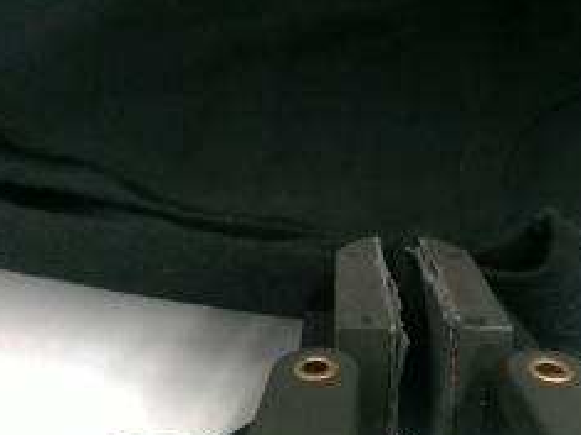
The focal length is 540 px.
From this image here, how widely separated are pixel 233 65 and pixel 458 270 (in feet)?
0.589

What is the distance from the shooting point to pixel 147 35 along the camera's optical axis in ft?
0.847

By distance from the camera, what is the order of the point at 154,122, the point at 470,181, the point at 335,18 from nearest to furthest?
the point at 470,181 < the point at 154,122 < the point at 335,18

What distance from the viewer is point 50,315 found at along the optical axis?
0.604 feet

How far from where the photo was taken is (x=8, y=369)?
6.83 inches

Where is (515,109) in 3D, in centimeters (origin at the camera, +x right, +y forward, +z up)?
(9.0, 20.7, 4.3)

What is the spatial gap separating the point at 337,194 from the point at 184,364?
0.252 ft

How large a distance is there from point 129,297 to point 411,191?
0.103 m

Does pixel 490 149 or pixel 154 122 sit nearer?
pixel 490 149

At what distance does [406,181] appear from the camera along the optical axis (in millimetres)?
192

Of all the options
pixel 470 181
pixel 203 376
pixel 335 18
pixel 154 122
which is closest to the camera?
pixel 203 376

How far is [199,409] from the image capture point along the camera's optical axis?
0.514 feet

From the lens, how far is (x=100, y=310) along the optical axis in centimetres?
18.2

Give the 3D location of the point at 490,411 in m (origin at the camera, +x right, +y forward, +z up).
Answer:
(0.029, 0.074, -0.028)

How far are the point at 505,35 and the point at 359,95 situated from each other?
0.245ft

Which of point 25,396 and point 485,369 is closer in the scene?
point 485,369

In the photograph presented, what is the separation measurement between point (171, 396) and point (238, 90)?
132 millimetres

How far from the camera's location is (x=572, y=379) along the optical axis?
0.211ft

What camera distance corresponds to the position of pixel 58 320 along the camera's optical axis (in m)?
0.182

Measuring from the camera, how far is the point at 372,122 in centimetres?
21.5

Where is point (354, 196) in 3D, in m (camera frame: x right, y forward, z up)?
(0.023, 0.190, 0.007)

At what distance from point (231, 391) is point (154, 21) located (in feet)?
0.599

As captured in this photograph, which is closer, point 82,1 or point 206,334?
point 206,334
